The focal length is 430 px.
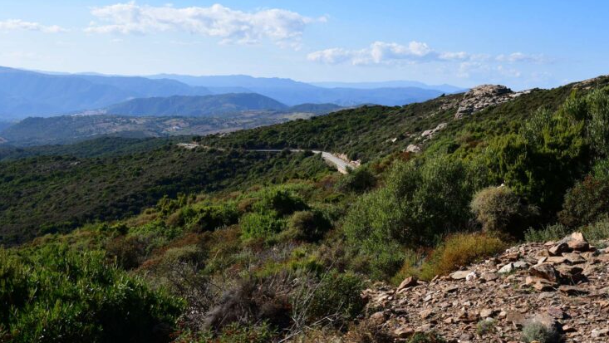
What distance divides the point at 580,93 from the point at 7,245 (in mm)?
39473

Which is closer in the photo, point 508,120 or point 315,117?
point 508,120

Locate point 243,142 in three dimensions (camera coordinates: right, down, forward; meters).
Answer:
(-7.87, -3.77, 56.09)

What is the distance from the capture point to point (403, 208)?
9870 millimetres

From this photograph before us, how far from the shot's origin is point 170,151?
188 feet

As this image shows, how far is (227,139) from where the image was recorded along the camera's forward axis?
60422 mm

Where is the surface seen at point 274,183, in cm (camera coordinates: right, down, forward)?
(-230, 96, 3330)

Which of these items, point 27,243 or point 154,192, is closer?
point 27,243

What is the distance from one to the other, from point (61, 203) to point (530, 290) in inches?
1717

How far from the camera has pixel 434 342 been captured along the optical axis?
14.8ft

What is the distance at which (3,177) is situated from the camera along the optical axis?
5341 centimetres

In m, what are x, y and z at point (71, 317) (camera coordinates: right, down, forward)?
(-2.69, 1.69, 4.99)

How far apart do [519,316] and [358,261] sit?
409cm

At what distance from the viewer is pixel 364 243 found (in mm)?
10154

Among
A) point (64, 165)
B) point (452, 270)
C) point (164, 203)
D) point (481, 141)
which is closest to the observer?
point (452, 270)

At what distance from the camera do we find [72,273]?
6.70 meters

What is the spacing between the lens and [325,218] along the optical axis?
15.9m

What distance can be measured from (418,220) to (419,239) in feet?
1.41

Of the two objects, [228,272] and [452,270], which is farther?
[228,272]

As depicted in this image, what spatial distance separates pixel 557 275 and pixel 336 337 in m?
3.09

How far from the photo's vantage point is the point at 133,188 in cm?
4204

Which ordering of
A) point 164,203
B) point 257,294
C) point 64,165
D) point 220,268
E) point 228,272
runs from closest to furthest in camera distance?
1. point 257,294
2. point 228,272
3. point 220,268
4. point 164,203
5. point 64,165

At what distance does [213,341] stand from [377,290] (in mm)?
3227
